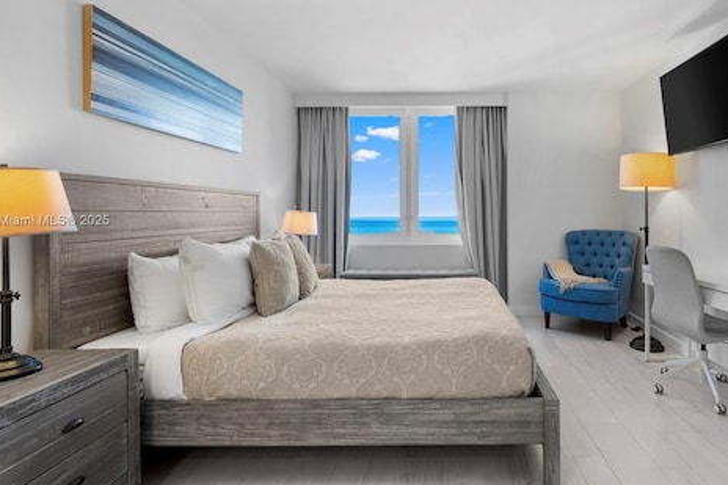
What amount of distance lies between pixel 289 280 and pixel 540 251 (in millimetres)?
3393

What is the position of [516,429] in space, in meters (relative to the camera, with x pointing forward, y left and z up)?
(1.98, -0.66, -0.80)

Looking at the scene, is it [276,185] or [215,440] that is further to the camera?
[276,185]

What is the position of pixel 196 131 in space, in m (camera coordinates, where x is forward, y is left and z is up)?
(3.23, 1.10, 0.75)

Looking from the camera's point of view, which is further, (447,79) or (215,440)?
(447,79)

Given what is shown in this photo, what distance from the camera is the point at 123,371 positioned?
76.6 inches

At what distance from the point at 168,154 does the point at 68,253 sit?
38.2 inches

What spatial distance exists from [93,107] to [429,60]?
2.69 m

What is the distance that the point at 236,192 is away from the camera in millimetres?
3824

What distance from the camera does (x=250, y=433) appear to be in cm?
212

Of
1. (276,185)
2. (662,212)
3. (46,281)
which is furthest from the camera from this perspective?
(276,185)

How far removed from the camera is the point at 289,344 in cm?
214

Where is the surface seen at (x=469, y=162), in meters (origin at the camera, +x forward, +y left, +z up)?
(5.23, -1.22, 0.92)

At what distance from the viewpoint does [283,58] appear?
415cm

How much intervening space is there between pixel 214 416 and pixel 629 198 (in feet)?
14.9

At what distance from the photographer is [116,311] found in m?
2.50

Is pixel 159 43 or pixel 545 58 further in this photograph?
pixel 545 58

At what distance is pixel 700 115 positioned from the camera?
3052 millimetres

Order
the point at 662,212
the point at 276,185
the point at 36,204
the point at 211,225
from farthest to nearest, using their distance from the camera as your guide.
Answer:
the point at 276,185 → the point at 662,212 → the point at 211,225 → the point at 36,204

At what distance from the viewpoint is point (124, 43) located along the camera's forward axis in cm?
253

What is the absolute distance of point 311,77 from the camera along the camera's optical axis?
4.71 metres

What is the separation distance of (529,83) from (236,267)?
3.66m

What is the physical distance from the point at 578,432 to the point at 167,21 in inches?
133
